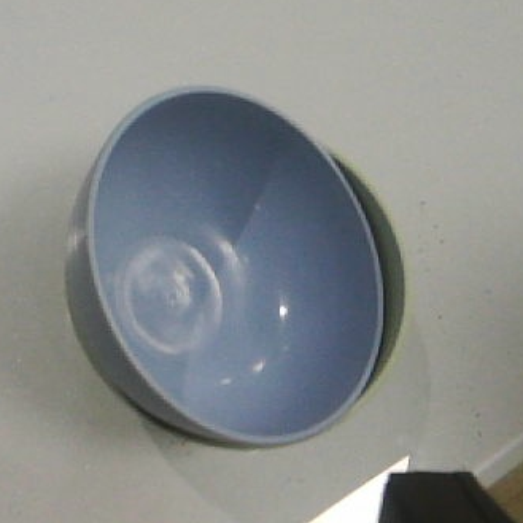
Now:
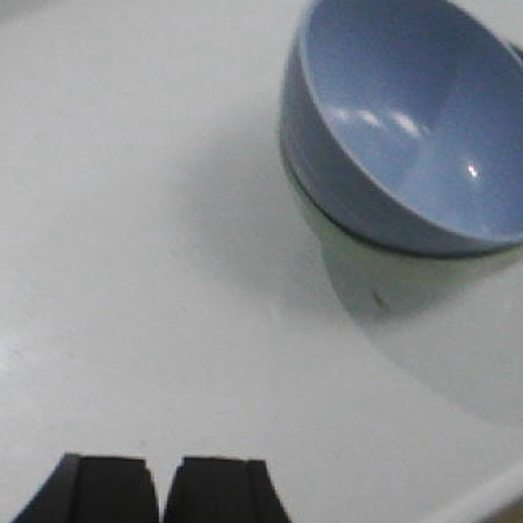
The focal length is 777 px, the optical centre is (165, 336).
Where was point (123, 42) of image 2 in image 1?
out of view
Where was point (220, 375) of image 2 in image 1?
out of view
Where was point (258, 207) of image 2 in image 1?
[38, 304]
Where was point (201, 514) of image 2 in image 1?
on the gripper
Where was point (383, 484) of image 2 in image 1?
out of view
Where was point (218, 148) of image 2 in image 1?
out of view
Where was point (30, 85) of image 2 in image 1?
out of view
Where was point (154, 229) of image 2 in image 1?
out of view
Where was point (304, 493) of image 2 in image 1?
out of view
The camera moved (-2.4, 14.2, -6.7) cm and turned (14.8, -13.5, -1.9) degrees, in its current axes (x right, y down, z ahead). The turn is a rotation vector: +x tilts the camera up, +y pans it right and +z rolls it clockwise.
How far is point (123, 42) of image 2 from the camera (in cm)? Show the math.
In image 1: out of view, so can't triangulate
Depth by eye ≈ 47.3 cm
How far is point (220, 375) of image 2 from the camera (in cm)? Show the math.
In image 1: out of view, so can't triangulate
Depth by eye ≈ 36.4 cm
